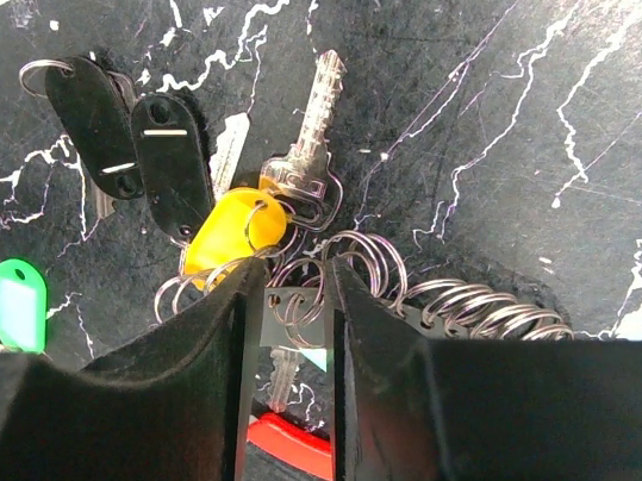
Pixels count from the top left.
1. From the camera's viewpoint, would 'go right of the yellow key at (244,225)' be a good hint for finding the small green tag at (20,288)?
A: no B: yes
A
2. Of the small green tag at (20,288) and the yellow key at (244,225), how many sit further right in the photo than the yellow key at (244,225): none or one?
A: one B: none
B
